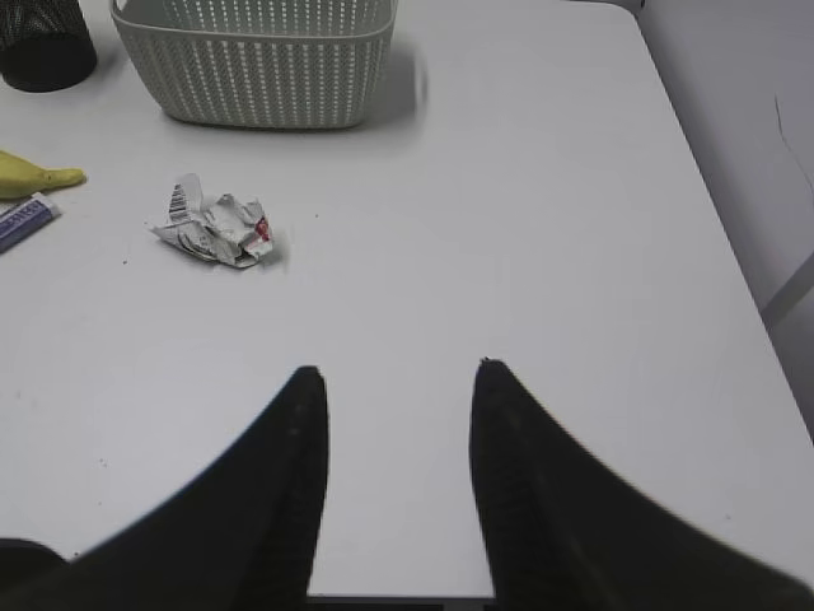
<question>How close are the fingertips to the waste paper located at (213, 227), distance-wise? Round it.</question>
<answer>Looks like 33 centimetres.</answer>
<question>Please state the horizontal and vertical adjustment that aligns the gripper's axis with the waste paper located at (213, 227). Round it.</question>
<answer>It's 12 centimetres to the left and 7 centimetres down in the gripper's frame.</answer>
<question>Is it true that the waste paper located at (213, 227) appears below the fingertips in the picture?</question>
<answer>No.</answer>
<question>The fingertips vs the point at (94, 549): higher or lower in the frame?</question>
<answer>The fingertips are higher in the frame.</answer>
